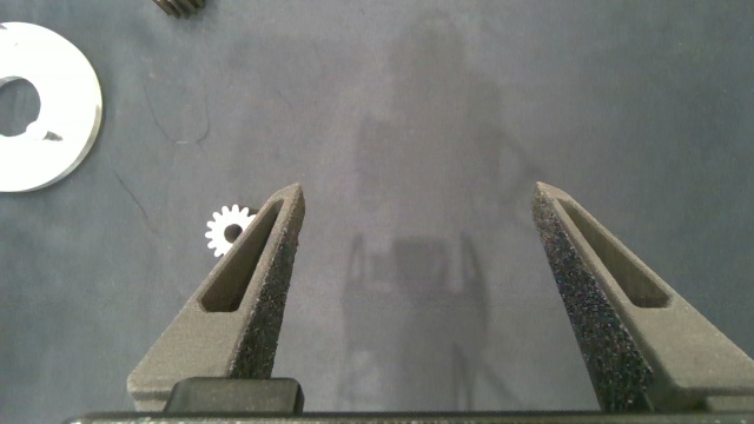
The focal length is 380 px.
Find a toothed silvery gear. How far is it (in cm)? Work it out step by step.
Location: (231, 222)
Edge pixels: (209, 246), (240, 208)
Size in the image = √((240 - 209)² + (246 - 208)²) = 49 px
Physical size ≈ 3.5 cm
Distance = focal length × physical size / size in the image = 380 × 3.5 / 49 = 27.1 cm
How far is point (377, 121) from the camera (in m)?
0.30
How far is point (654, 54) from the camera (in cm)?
29.6
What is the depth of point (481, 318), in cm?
29.1
